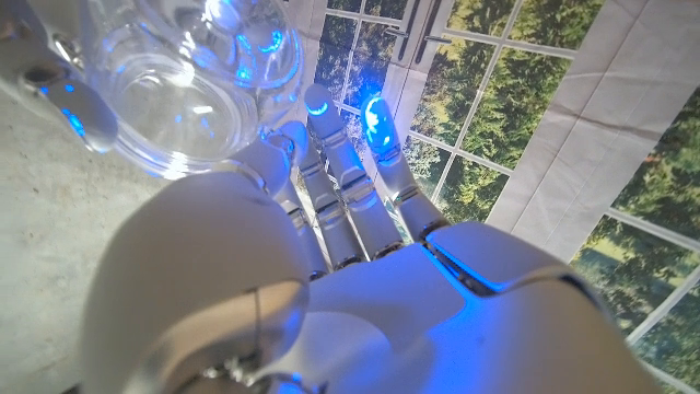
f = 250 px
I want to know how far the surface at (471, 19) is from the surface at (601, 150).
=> approximately 32.1cm
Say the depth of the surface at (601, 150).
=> approximately 41.6cm
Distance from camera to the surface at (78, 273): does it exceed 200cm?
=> nope
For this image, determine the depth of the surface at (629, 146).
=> approximately 39.7cm
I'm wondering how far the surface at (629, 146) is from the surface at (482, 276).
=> approximately 55.2cm
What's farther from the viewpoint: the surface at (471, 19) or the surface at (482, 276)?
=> the surface at (471, 19)
